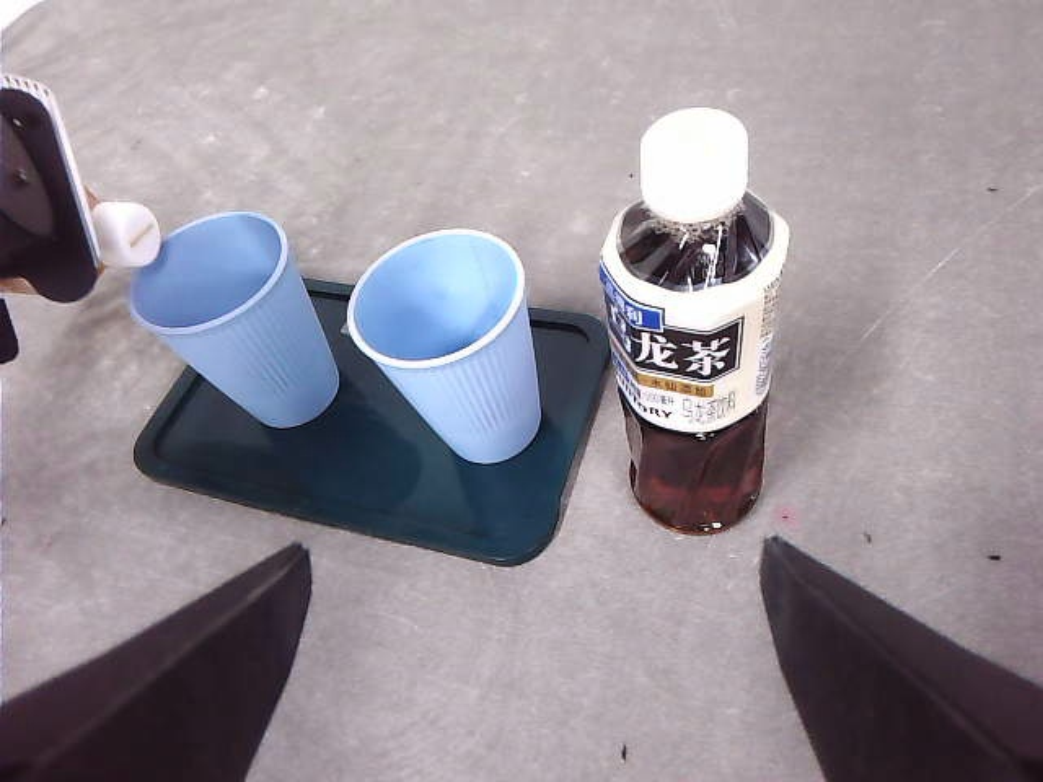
1. Give me the range from the camera to the oolong tea bottle. Reply in plain English.
The depth at the oolong tea bottle is 231 millimeters.
2. Ignore everything else; how wide is the oolong tea bottle? Reply in plain English.
The oolong tea bottle is approximately 56 millimeters in width.
3. Give me the depth of the tray. Reply in plain English.
From the lens, the tray is about 410 millimeters away.
